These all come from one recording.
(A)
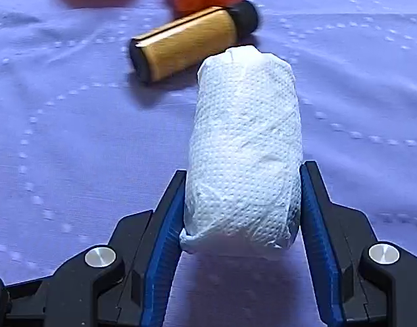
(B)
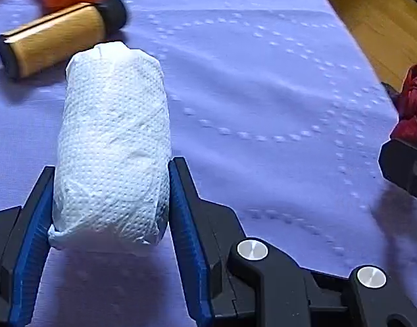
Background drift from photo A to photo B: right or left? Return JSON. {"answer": "left"}
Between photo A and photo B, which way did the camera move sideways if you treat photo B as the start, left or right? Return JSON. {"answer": "left"}
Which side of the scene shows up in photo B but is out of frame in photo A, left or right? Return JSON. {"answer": "right"}
